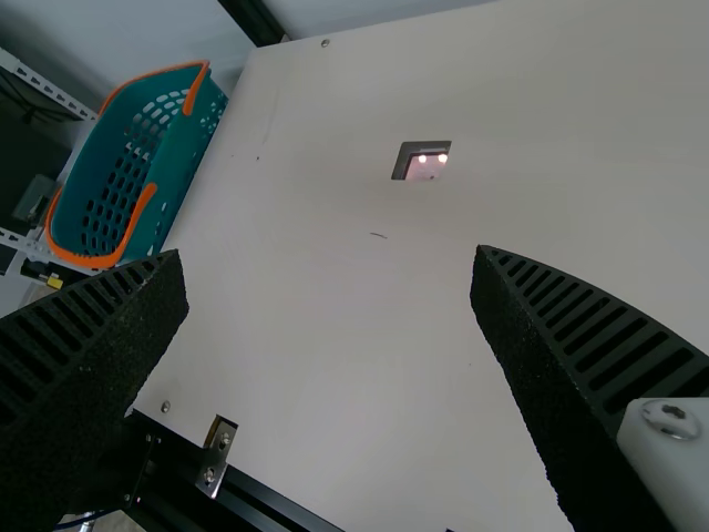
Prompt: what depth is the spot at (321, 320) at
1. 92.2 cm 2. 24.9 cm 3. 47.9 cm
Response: 3

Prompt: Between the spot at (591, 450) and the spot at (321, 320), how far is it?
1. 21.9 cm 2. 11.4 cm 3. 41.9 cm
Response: 3

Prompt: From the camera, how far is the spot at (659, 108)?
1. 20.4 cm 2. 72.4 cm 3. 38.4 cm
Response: 3

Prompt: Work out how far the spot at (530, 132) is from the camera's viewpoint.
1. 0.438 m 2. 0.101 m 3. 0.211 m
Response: 1

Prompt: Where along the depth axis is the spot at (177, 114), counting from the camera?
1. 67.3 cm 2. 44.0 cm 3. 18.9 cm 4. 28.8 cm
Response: 1

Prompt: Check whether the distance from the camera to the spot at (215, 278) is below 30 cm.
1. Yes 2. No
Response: 2

